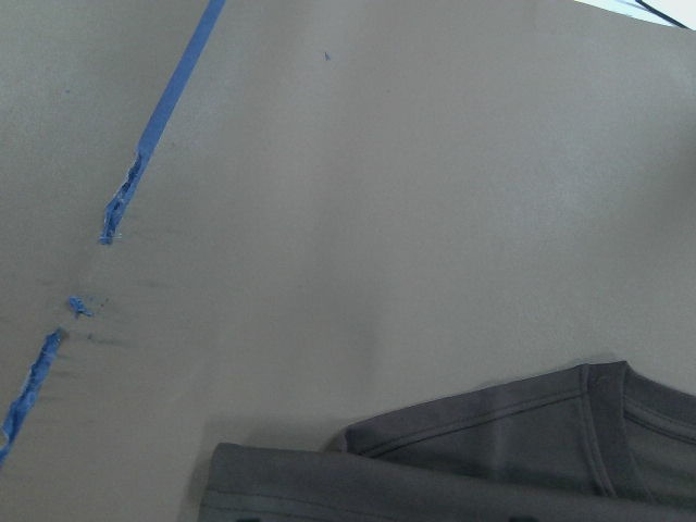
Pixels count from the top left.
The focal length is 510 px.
Of the spot at pixel [508, 181] and the spot at pixel [134, 322], the more distant from the viewpoint is the spot at pixel [508, 181].
In camera coordinates, the spot at pixel [125, 211] has a depth of 11 in.
The direct distance between the spot at pixel [440, 301] and the spot at pixel [508, 181] works out to 3 in.
Looking through the camera, the spot at pixel [1, 396] is about 9 in away.
